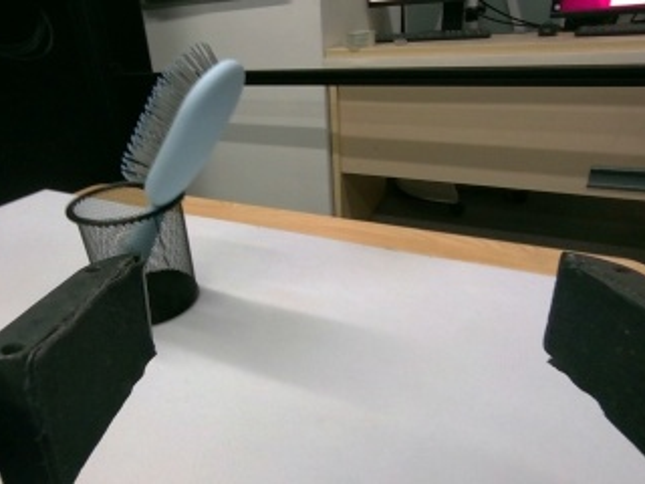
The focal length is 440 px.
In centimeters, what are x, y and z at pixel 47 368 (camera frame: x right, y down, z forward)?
(-3.8, 1.7, 5.9)

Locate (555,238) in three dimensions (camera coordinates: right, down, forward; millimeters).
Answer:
(894, -12, 1709)

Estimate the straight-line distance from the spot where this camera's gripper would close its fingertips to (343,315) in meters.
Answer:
0.247

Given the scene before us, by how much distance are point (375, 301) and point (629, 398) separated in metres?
0.297

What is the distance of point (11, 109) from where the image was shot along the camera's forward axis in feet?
4.262

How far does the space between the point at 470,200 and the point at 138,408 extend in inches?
78.67

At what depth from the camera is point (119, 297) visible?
79mm

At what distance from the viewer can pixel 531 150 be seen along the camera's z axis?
1.318 m

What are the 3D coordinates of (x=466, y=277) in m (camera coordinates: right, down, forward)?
(0.128, 0.031, 0.395)

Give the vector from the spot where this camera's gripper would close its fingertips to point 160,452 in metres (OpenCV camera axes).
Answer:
(-0.098, 0.114, 0.133)

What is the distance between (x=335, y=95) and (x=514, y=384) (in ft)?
4.385

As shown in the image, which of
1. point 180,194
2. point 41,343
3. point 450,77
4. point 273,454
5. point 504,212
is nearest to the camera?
point 41,343

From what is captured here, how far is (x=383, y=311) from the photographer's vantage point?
35.7cm

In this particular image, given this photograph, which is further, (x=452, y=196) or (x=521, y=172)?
(x=452, y=196)

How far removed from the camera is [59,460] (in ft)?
0.201

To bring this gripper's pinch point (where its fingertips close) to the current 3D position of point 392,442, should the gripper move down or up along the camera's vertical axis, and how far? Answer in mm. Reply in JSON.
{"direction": "down", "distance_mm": 107}

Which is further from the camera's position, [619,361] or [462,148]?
[462,148]

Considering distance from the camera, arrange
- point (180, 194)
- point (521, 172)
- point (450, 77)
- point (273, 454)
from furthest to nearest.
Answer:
point (521, 172) > point (450, 77) > point (180, 194) > point (273, 454)

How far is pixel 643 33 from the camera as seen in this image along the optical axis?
1234 mm

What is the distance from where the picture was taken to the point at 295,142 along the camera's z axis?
5.233ft

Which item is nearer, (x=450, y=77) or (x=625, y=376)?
(x=625, y=376)

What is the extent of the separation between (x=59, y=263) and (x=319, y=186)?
123.4cm

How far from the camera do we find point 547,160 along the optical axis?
131.1cm

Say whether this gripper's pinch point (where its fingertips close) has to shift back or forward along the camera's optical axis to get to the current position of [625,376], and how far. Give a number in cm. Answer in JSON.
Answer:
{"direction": "back", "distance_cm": 3.9}

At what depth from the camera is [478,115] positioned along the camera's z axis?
133.1cm

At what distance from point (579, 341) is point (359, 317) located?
0.270 m

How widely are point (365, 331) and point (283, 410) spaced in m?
0.093
